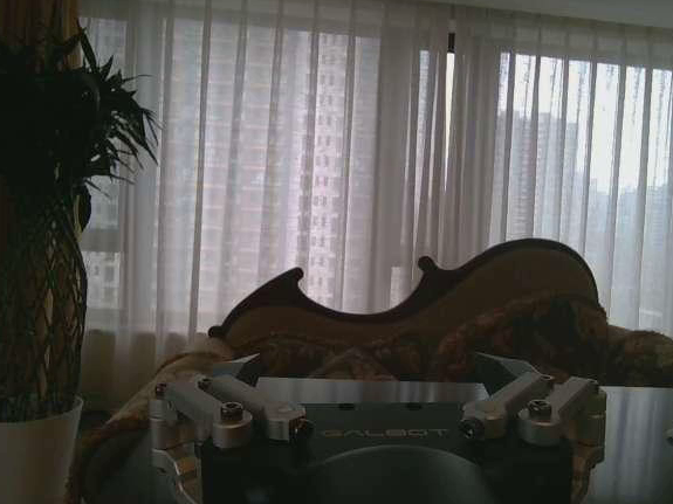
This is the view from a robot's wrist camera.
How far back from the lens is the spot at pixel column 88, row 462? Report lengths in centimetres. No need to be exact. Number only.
98
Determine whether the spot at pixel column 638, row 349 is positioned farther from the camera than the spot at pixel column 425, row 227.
No.
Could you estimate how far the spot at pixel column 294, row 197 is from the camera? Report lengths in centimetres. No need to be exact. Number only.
247
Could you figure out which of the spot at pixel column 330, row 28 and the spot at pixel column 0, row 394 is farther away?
spot at pixel column 330, row 28
